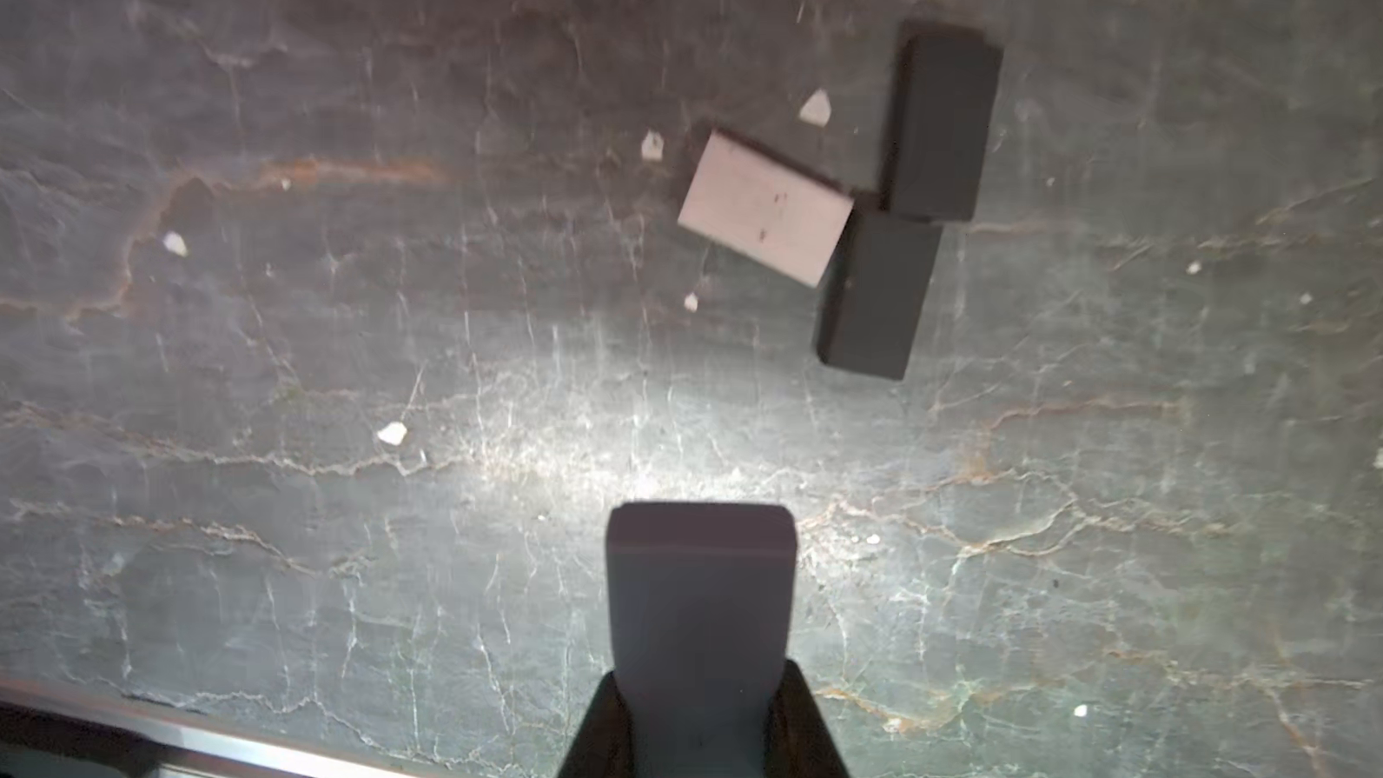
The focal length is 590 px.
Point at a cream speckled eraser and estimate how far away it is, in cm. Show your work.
Position in the image: (759, 208)
Opposite edges: (694, 176), (837, 243)
Span in the image = √((837 − 694)² + (243 − 176)²) = 158 px
Actual span ≈ 4.4 cm
Distance from the camera = focal length × actual span ÷ span in the image = 590 × 4.4 ÷ 158 = 16.4 cm
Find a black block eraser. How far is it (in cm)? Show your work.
Position in the image: (887, 259)
Opposite edges: (833, 282), (922, 305)
Span in the image = √((922 − 833)² + (305 − 282)²) = 92 px
Actual span ≈ 2.7 cm
Distance from the camera = focal length × actual span ÷ span in the image = 590 × 2.7 ÷ 92 = 17.3 cm
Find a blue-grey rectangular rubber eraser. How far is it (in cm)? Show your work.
Position in the image: (701, 563)
Opposite edges: (612, 646), (785, 646)
Span in the image = 785 − 612 = 173 px
Actual span ≈ 2.4 cm
Distance from the camera = focal length × actual span ÷ span in the image = 590 × 2.4 ÷ 173 = 8.2 cm
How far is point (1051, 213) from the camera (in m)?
0.176
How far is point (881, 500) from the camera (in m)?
0.193
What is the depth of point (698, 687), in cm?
8.2
